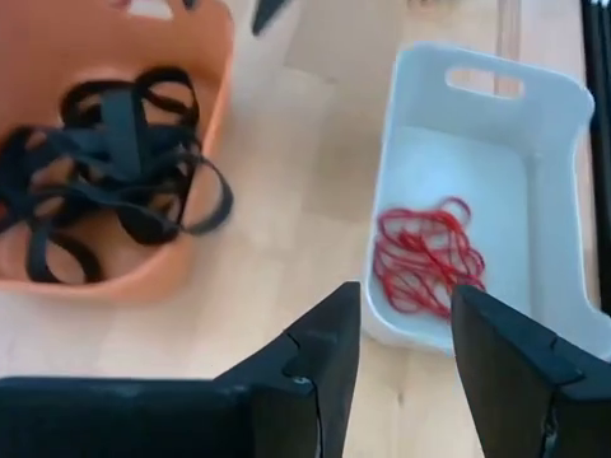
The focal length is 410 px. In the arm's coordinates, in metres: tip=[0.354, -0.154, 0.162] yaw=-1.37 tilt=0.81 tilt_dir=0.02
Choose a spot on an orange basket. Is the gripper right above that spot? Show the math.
Orange basket: pixel (31, 46)
Going straight down, the gripper lands at: (328, 375)
Gap right in the picture: about -0.207 m
Gap up in the picture: about 0.195 m
Picture right, in the arm's axes = (cos(yaw), sin(yaw)) = (cos(-1.37), sin(-1.37)) = (0.199, -0.980)
Picture up, in the arm's axes = (-sin(yaw), cos(yaw)) = (0.980, 0.199)
Move = gap right * picture right + gap up * picture up = -0.207 * (0.199, -0.980) + 0.195 * (0.980, 0.199) = (0.150, 0.242) m
Target = tip + move = (0.354, -0.154) + (0.150, 0.242) = (0.504, 0.088) m
Length of the move = sqrt(0.150^2 + 0.242^2) = 0.285 m
Lined up (within 0.02 m)? 0.285 >= 0.02, so no
